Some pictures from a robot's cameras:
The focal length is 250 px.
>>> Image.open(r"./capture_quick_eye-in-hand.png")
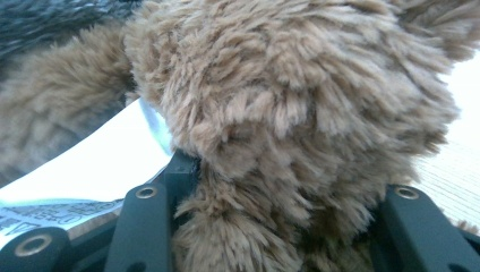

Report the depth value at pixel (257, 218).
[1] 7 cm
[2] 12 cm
1

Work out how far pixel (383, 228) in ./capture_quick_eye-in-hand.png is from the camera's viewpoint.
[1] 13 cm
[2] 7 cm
2

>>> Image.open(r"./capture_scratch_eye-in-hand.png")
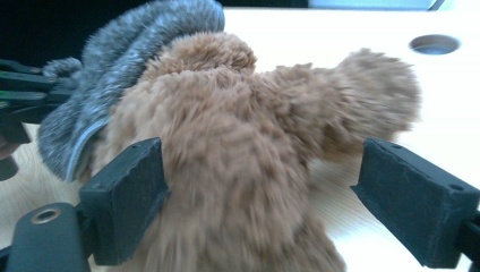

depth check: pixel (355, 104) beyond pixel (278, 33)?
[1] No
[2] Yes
1

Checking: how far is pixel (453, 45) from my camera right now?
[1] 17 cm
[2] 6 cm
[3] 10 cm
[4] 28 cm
4

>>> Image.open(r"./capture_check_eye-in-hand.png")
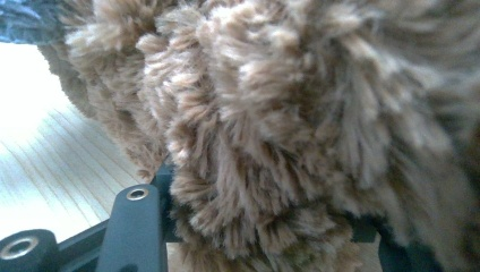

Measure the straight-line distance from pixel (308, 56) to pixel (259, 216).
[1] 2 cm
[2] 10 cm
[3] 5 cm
3

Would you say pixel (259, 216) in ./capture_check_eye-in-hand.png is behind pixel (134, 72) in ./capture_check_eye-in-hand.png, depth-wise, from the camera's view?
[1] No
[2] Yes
1

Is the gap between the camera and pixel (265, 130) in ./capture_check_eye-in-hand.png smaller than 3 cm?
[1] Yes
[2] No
2

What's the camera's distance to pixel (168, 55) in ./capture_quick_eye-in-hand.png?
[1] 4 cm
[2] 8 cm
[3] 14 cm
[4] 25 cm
2

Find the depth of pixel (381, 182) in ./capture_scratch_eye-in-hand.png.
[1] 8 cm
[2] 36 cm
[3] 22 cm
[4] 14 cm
1

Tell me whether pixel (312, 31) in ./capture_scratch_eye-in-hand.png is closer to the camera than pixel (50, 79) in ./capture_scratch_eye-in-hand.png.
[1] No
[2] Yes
1

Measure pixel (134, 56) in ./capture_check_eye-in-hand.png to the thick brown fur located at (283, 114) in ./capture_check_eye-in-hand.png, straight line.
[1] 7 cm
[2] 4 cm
1

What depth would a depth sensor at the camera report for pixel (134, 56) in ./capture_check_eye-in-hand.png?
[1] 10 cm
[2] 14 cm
1

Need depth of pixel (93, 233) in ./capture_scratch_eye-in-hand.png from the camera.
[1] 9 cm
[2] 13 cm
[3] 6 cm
3

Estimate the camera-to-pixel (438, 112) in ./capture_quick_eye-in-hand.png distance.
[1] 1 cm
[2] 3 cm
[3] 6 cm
3

